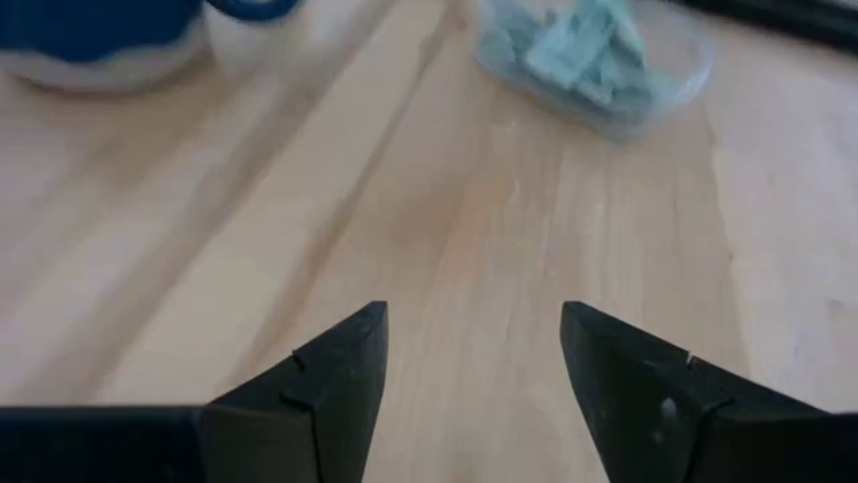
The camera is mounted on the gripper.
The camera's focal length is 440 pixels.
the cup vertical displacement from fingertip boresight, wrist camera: Up: 72 millimetres.
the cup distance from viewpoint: 197 millimetres.
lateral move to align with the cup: Left: 172 millimetres.
